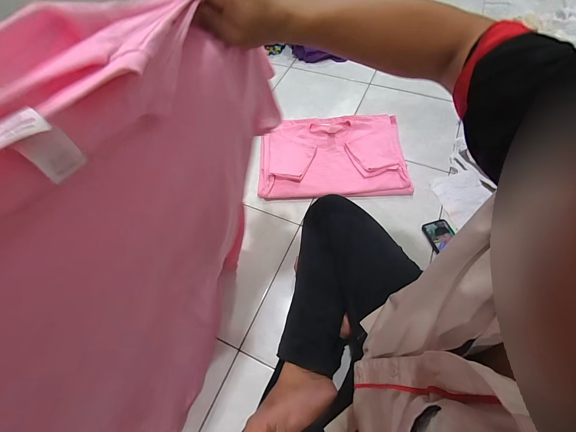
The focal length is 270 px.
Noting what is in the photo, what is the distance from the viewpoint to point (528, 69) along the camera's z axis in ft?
0.905

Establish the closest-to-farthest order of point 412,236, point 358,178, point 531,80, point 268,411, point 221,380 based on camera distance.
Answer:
point 531,80
point 268,411
point 221,380
point 412,236
point 358,178

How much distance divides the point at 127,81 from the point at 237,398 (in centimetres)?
68.3

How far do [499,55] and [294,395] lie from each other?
2.012ft

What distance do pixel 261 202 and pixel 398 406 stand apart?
69.7cm

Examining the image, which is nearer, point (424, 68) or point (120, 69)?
point (120, 69)

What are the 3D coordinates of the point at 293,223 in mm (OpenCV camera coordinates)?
(18, 25, 883)

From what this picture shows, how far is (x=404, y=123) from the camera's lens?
1.138 metres

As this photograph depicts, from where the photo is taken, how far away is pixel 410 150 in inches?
40.25

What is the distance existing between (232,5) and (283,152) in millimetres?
665

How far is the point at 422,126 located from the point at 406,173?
12.60 inches

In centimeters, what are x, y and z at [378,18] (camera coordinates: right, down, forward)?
(12.3, -26.6, 36.2)

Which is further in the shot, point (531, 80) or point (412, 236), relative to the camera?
point (412, 236)

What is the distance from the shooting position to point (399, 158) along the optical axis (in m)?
0.930

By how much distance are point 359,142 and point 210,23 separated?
2.519 ft

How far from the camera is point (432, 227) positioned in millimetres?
839

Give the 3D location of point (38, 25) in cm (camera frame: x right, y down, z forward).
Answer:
(-17.7, -13.6, 19.2)

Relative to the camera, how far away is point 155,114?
263 mm

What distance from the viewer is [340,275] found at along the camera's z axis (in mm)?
611

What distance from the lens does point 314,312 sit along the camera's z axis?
1.990 ft

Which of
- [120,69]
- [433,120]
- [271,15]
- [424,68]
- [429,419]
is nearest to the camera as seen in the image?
[120,69]

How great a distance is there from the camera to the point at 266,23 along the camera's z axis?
32.9 cm

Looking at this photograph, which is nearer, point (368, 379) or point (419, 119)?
point (368, 379)
